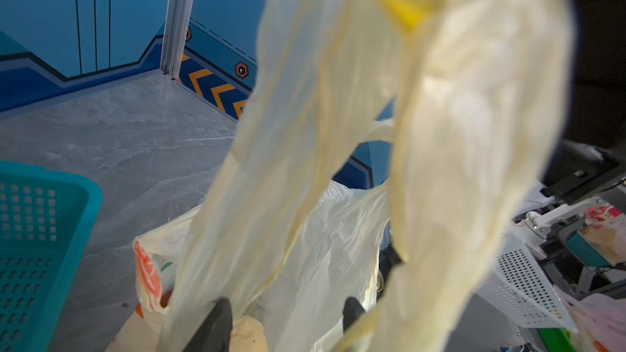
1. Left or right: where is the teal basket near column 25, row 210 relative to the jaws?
left
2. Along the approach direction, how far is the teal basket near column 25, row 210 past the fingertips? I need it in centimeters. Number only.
17.3
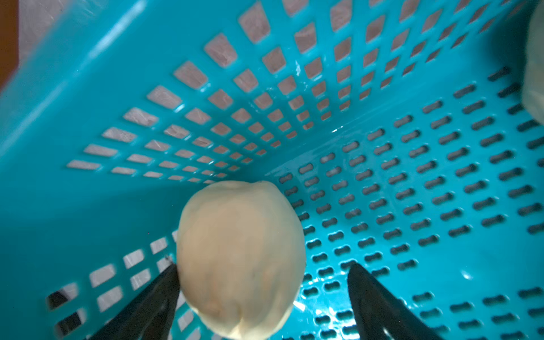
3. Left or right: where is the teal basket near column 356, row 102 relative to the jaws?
right
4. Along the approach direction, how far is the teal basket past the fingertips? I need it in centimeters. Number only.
4.4
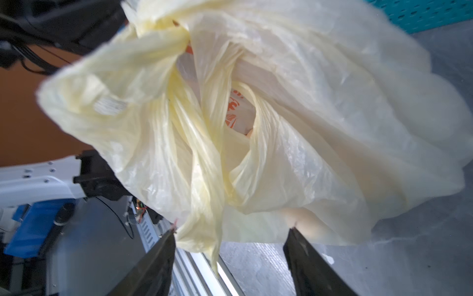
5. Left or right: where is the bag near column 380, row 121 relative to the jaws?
right
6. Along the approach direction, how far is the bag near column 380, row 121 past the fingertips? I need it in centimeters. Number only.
1.9
